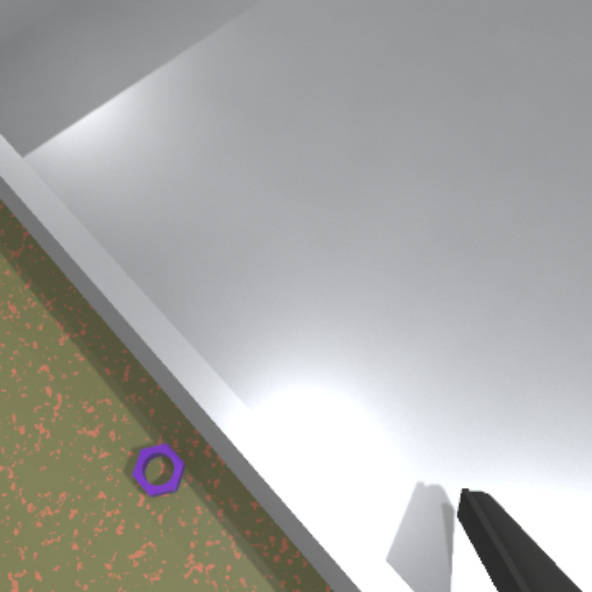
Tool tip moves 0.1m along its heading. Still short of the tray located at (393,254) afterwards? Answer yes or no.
no
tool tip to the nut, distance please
0.019m from the fingertips.
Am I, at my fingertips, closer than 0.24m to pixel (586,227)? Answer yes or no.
yes
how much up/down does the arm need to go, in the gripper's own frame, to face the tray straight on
Target offset 0.035m up.
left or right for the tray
Easy: right.
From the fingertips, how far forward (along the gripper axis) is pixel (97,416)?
0.024m from the fingertips.
